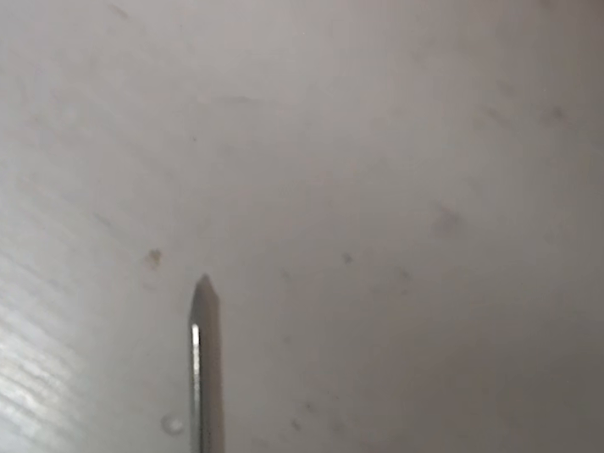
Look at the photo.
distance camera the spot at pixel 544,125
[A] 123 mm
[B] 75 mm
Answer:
B
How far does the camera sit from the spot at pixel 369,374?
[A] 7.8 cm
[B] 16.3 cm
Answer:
A
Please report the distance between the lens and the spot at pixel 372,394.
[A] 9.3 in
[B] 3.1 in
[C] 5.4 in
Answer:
B
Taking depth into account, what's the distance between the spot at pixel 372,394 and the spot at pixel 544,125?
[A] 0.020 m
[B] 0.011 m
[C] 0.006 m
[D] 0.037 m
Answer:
D
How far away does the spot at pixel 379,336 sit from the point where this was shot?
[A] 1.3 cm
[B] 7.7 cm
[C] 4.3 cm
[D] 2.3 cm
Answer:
B
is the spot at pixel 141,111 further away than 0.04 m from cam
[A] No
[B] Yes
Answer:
B
